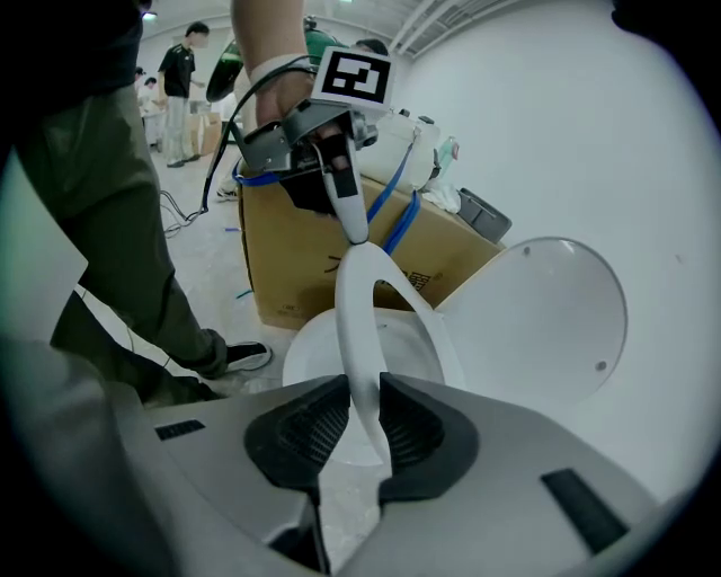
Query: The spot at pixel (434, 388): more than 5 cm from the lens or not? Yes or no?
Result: yes
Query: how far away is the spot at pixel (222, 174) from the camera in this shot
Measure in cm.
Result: 103.7 cm
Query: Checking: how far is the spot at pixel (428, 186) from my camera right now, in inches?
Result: 21.3 in
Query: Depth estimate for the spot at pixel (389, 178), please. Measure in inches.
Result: 15.7 in
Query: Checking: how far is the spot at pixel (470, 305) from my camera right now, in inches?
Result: 16.1 in
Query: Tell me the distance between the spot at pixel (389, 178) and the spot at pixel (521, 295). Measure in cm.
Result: 42.4 cm
